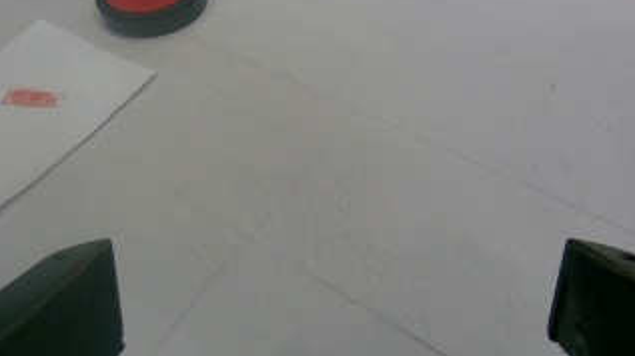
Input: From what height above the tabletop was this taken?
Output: Approx. 169mm.
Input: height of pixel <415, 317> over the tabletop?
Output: Approx. 0mm.
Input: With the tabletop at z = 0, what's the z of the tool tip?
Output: Approx. 68mm.
